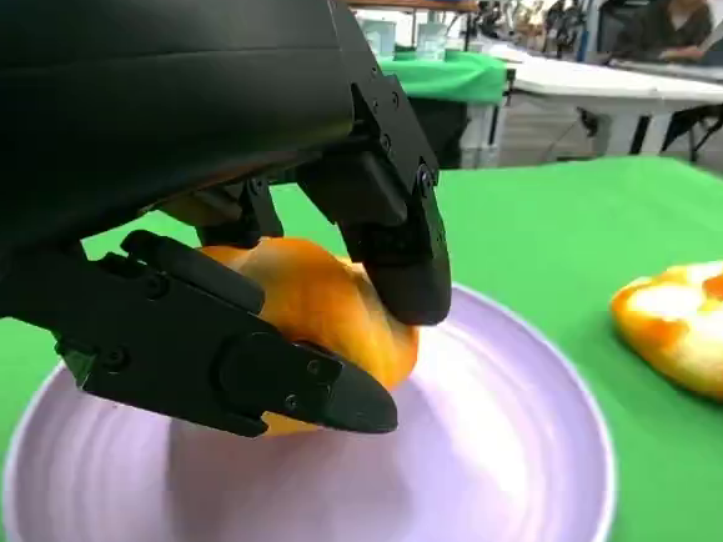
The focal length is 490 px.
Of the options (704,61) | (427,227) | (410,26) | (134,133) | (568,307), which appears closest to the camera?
(134,133)

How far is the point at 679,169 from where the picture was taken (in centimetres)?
58.5

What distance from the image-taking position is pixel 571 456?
0.551 feet

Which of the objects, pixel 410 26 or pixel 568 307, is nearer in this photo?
pixel 568 307

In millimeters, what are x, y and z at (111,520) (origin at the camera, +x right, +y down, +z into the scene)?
(-76, 76, 148)

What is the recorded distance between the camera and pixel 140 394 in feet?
0.276

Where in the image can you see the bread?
(321, 299)

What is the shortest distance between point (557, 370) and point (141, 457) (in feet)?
0.525

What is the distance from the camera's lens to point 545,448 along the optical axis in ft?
0.583

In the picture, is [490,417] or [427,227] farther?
[490,417]

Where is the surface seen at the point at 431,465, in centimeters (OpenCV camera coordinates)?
(2.5, 7.0, 17.6)

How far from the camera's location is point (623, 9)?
274.5 centimetres

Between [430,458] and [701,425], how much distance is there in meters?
0.117

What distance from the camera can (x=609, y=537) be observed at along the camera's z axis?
153 mm

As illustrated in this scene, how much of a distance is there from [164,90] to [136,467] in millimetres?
148

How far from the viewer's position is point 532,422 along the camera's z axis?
19.0 centimetres

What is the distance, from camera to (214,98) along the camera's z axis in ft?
0.218

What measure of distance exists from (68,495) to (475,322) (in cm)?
17.2
